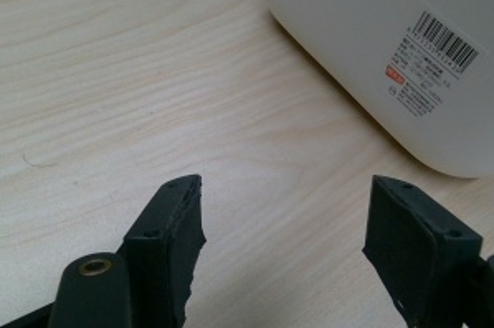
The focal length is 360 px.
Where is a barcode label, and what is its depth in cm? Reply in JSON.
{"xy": [430, 28], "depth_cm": 12.5}
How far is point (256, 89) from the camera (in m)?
0.184
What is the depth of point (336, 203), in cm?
15.6
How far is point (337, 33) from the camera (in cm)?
16.2
